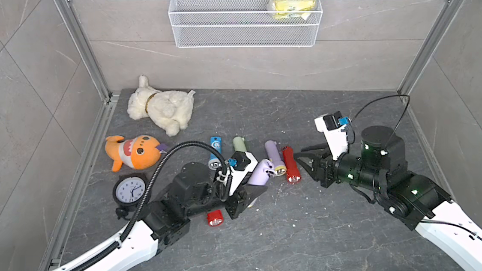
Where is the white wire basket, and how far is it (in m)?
(267, 17), 0.915 m
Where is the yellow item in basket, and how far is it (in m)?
(281, 9), 0.871 m
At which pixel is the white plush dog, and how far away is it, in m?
(171, 111), 1.037 m
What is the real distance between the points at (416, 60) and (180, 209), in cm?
102.0
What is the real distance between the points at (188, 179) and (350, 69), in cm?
85.9
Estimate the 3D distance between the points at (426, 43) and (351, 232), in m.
0.698
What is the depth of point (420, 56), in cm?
112.0
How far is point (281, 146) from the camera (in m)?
1.064
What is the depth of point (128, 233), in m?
0.530
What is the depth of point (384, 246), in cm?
86.0
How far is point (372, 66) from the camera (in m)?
1.180
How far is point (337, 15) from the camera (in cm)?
100.8
